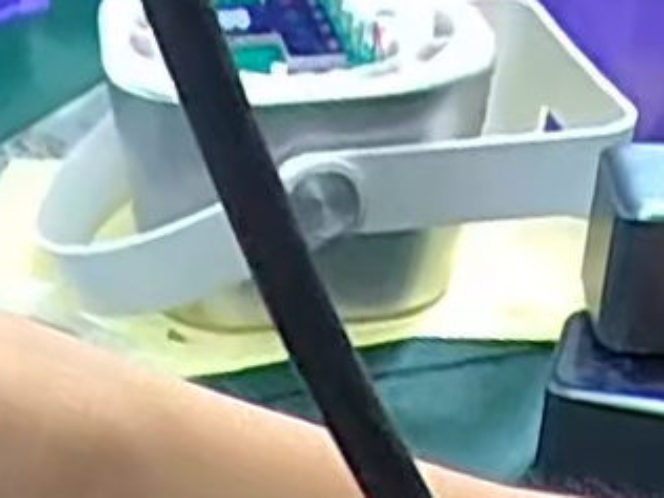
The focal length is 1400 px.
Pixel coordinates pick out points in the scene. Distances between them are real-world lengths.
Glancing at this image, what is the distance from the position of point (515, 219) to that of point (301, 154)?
86 millimetres

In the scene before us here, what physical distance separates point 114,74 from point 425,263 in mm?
133

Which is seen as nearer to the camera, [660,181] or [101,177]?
[660,181]

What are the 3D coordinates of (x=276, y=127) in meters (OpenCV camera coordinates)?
(-0.019, -0.041, 0.479)

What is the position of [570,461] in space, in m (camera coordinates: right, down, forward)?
(0.072, 0.064, 0.419)

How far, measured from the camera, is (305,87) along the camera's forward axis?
0.483 meters

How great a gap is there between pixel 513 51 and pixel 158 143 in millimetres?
168

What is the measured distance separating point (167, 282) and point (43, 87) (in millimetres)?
395

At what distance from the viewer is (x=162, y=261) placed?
0.500 meters

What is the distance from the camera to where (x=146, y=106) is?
47.2cm

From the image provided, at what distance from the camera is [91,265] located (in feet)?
1.656

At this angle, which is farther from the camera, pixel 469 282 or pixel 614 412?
pixel 469 282

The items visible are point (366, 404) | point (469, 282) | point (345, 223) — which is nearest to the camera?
point (366, 404)

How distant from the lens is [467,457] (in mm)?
470

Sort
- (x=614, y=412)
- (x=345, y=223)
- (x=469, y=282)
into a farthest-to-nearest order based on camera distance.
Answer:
(x=469, y=282)
(x=345, y=223)
(x=614, y=412)

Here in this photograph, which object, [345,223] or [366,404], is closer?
[366,404]

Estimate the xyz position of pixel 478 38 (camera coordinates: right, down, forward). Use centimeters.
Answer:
(5.4, -7.7, 52.3)

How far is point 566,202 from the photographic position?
1.658 feet

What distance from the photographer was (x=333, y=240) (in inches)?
19.00

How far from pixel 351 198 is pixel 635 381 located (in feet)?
0.391

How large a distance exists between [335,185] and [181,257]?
6.3cm

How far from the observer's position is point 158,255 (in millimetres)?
497

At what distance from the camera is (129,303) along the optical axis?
519mm
